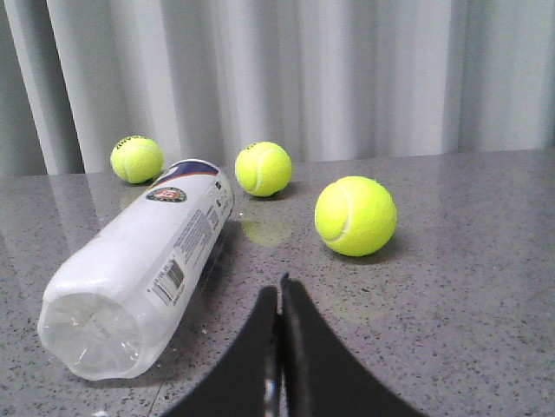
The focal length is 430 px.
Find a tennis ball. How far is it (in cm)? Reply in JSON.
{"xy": [355, 212], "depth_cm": 33.3}
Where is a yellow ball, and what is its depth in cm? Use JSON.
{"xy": [137, 156], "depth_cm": 58.3}
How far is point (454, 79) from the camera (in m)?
0.625
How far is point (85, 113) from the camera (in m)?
0.657
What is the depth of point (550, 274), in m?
0.316
